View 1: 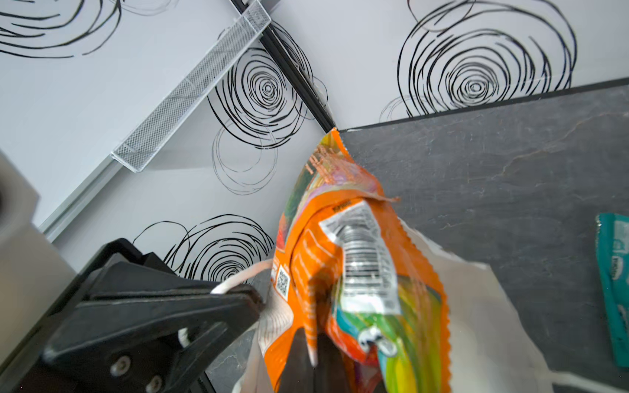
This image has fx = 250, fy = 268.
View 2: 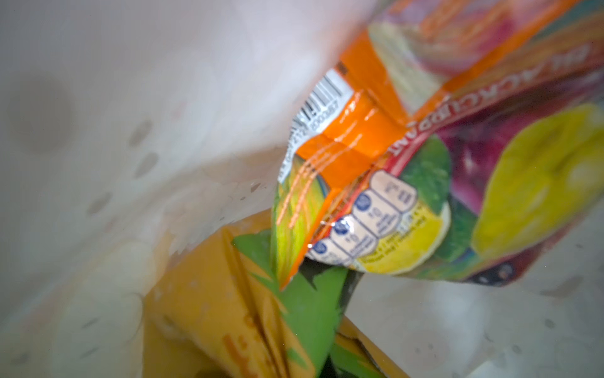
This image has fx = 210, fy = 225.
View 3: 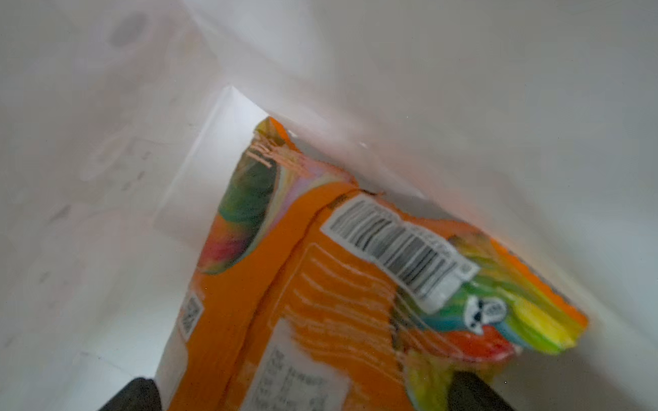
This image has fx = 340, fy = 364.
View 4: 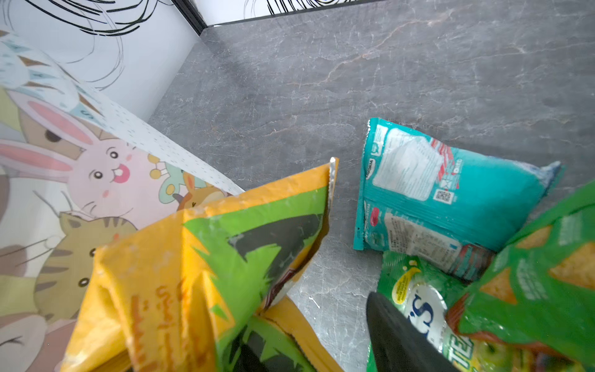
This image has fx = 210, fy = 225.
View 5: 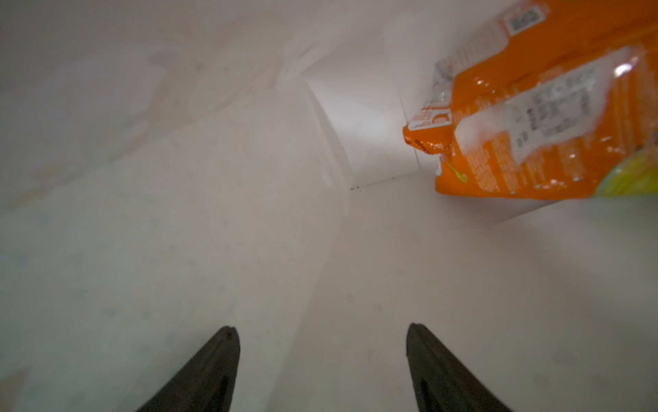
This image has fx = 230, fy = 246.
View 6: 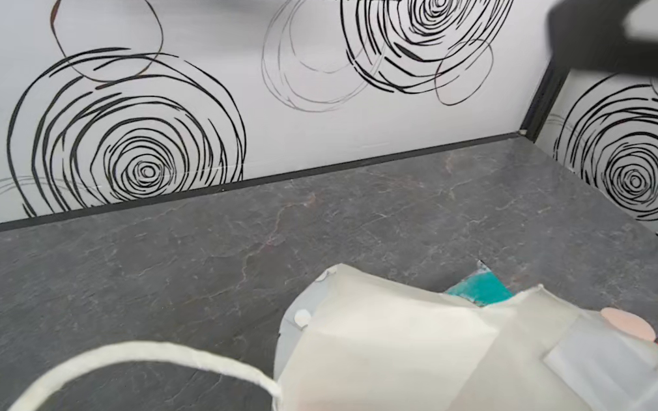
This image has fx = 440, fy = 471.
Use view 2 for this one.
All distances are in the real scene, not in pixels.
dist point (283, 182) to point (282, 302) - 4 centimeters
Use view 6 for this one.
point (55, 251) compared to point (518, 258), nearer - point (55, 251)
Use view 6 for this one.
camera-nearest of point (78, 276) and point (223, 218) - point (78, 276)
